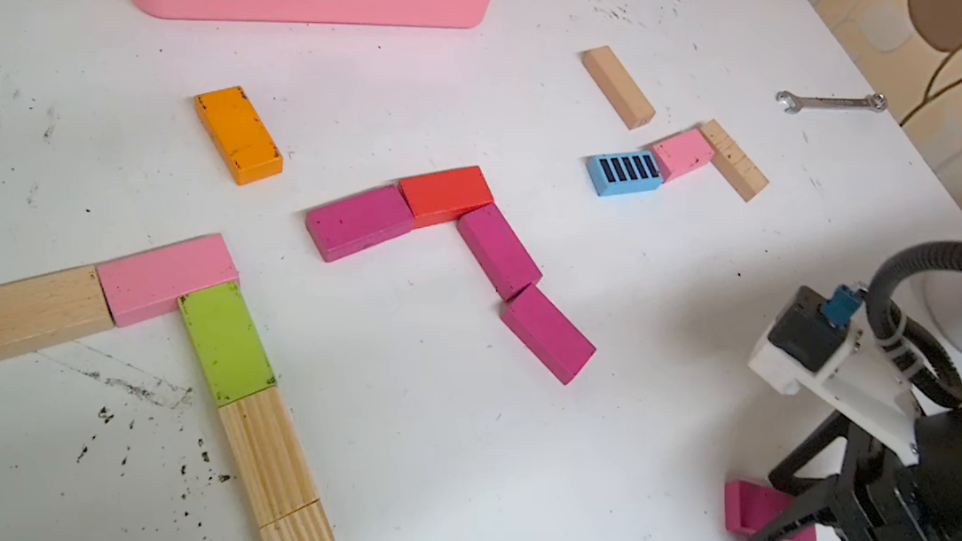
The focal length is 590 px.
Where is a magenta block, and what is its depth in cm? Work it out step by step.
Location: (370, 217)
Opposite edges: (312, 239), (406, 204)
Size in pixels = √((406 - 312)² + (239 - 204)²) = 100 px
Actual size ≈ 6.1 cm
Distance = focal length × actual size / size in pixels = 590 × 6.1 / 100 = 36.0 cm
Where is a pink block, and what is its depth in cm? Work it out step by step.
Location: (145, 280)
Opposite edges: (160, 247), (178, 310)
Size in pixels = √((178 - 160)² + (310 - 247)²) = 66 px
Actual size ≈ 3.3 cm
Distance = focal length × actual size / size in pixels = 590 × 3.3 / 66 = 29.5 cm
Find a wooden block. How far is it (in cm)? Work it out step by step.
Location: (33, 313)
Opposite edges: (17, 281), (35, 350)
Size in pixels = √((35 - 17)² + (350 - 281)²) = 71 px
Actual size ≈ 3.3 cm
Distance = focal length × actual size / size in pixels = 590 × 3.3 / 71 = 27.4 cm
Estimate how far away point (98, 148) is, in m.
0.337
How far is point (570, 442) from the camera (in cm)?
36.3
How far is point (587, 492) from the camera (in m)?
0.353
